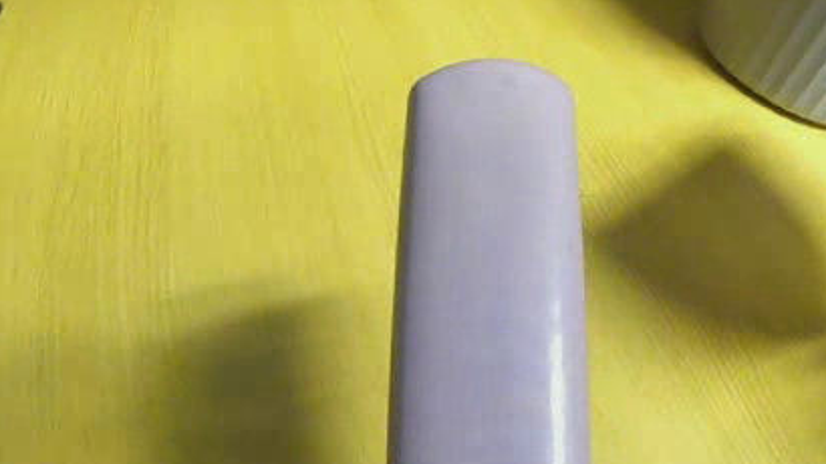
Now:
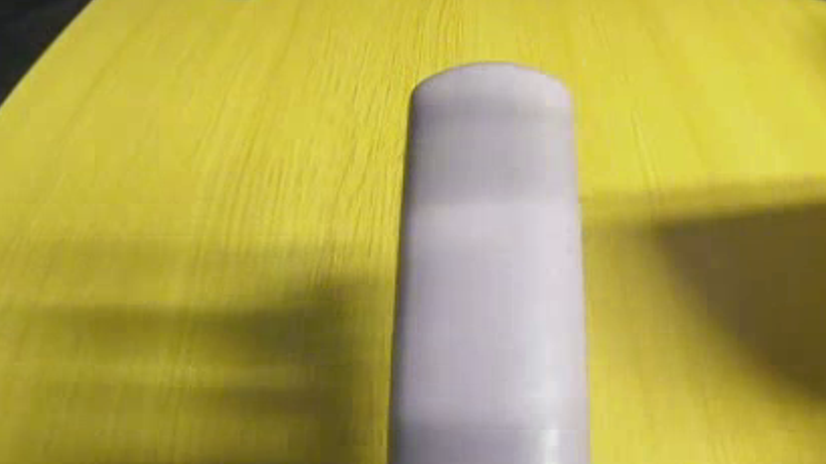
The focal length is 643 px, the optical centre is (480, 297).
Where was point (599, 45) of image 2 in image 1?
[308, 11]
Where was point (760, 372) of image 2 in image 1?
hidden
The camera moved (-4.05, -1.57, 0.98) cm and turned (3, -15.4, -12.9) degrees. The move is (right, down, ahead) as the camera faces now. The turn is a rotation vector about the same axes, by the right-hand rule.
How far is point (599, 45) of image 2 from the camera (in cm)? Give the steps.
Match in image 1: (308, 11)
Lens distortion: too large to triangulate
Estimated depth ≈ 40.2 cm
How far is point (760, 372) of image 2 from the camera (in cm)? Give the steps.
Match in image 1: hidden, so can't triangulate
Estimated depth ≈ 26.0 cm
